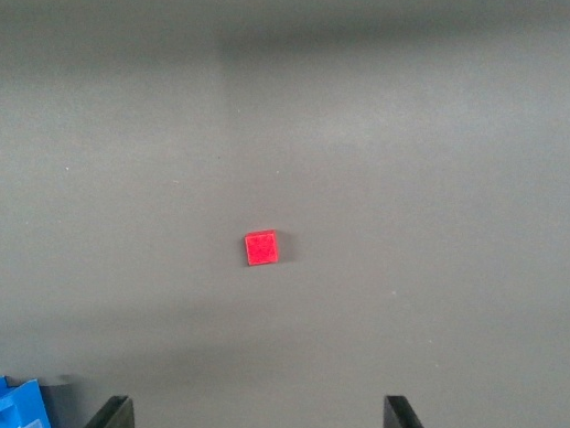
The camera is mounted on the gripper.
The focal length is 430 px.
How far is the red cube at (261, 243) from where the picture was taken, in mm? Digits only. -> 553
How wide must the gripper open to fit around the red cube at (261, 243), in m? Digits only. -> 0.040
